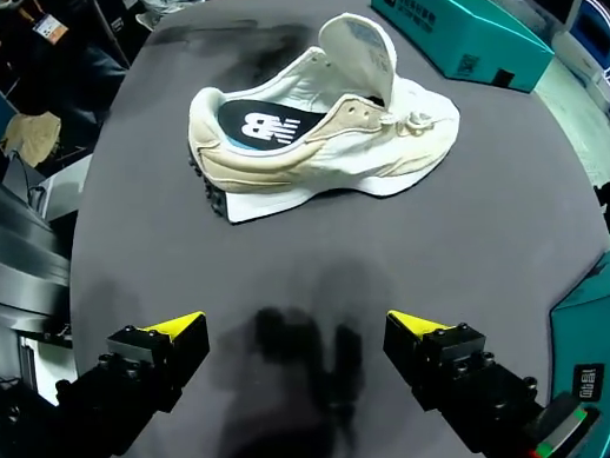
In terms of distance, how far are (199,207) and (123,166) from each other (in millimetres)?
162

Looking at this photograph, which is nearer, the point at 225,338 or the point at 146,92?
the point at 225,338

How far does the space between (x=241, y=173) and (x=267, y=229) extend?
7.3 centimetres

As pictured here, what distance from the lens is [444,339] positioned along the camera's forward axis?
69 millimetres

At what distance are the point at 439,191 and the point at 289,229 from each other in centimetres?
17.3

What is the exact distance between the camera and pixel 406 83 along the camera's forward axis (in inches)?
7.99

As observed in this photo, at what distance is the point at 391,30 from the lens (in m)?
0.39

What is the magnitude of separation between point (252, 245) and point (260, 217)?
0.098ft

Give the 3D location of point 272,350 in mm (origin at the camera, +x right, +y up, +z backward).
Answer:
(-28, -107, -201)

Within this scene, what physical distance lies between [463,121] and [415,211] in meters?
0.19

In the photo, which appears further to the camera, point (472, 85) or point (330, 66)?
point (472, 85)

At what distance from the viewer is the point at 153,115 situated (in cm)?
31.0

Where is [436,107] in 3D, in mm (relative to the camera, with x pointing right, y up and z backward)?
(139, 126, -213)

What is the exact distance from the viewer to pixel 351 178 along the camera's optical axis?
219 mm

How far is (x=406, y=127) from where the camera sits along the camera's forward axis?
0.653ft

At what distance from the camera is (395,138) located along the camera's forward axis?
20.2cm

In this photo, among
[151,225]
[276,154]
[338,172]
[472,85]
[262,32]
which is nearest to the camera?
[276,154]

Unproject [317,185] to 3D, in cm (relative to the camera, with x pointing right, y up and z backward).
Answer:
(1.1, 3.9, -22.3)

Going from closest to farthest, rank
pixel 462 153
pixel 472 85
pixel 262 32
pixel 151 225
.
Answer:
1. pixel 151 225
2. pixel 462 153
3. pixel 472 85
4. pixel 262 32

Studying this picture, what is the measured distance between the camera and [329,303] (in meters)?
0.21

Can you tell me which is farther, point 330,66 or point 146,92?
point 146,92

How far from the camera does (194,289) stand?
8.69 inches
